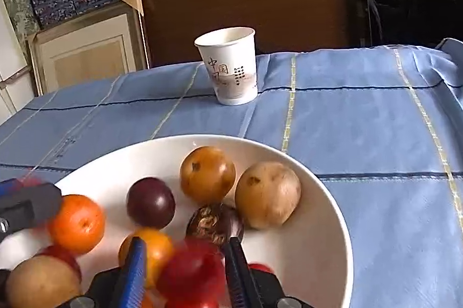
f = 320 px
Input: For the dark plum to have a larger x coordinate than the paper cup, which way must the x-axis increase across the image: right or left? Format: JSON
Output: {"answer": "left"}
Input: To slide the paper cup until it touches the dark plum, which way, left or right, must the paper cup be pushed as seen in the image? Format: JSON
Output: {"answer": "left"}
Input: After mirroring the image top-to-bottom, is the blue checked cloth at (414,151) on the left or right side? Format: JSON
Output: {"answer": "right"}
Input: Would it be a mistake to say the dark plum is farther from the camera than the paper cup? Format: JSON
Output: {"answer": "yes"}
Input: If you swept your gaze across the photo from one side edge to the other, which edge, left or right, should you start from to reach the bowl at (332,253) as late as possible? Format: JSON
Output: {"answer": "left"}
